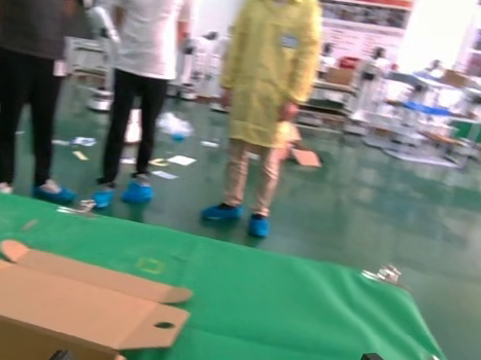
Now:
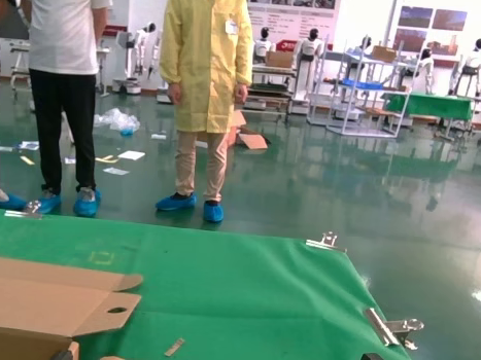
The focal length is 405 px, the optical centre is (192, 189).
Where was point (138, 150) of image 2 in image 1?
[188, 156]
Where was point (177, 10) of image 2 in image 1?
[240, 20]
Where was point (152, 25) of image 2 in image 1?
[214, 33]
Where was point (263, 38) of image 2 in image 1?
[324, 53]
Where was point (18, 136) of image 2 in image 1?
[73, 131]
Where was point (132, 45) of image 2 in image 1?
[190, 52]
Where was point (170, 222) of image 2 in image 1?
[214, 232]
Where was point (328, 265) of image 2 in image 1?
[388, 303]
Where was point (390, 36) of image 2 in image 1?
[462, 60]
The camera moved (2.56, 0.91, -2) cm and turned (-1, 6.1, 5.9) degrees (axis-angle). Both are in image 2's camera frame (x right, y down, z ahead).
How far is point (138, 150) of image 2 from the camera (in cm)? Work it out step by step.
In image 1: (188, 156)
Lens distortion: small
Corrected for the turn = (188, 156) rotated by (1, -6.1, -5.9) degrees = (141, 151)
Parallax in x = 141 - 138 = 3 px, too small to triangulate
Depth by eye ≈ 399.6 cm
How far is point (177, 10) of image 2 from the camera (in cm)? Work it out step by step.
In image 1: (240, 20)
Lens distortion: small
Corrected for the turn = (240, 20) rotated by (1, -6.1, -5.9) degrees = (179, 11)
Parallax in x = 179 - 177 = 2 px, too small to triangulate
Depth by eye ≈ 215.5 cm
